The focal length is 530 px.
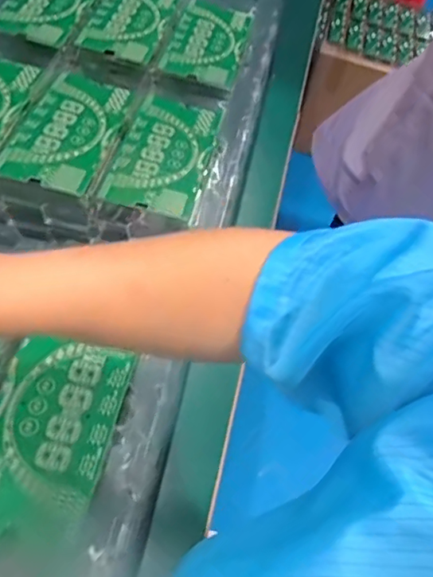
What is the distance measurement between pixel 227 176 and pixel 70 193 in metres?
0.202

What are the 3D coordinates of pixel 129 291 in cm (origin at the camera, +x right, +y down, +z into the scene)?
(-4.8, 0.3, 30.5)

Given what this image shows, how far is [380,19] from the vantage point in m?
1.677

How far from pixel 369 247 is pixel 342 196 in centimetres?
89.5

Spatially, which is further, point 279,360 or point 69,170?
point 69,170

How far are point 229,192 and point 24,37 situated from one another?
394 millimetres

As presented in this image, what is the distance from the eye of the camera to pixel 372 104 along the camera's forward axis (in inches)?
40.51

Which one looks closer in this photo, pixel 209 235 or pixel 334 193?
pixel 209 235

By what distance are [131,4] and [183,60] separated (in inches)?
6.01

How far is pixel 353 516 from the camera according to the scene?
0.204 m

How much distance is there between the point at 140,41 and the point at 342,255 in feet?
2.236

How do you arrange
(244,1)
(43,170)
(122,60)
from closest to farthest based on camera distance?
(43,170) → (122,60) → (244,1)

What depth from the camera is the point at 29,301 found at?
0.989 feet

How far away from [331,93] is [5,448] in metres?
1.518

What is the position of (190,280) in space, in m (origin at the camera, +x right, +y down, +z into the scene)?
(-0.014, -0.004, 0.308)

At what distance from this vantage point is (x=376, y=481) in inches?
8.23

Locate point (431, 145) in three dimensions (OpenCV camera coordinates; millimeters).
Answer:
(392, -257, 968)

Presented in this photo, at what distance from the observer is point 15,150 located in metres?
0.690

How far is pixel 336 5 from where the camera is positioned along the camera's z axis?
1.678 m

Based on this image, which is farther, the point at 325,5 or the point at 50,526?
the point at 325,5

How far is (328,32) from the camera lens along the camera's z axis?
1621 millimetres

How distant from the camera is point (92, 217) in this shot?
0.653 metres

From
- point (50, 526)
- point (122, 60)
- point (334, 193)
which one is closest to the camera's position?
point (50, 526)
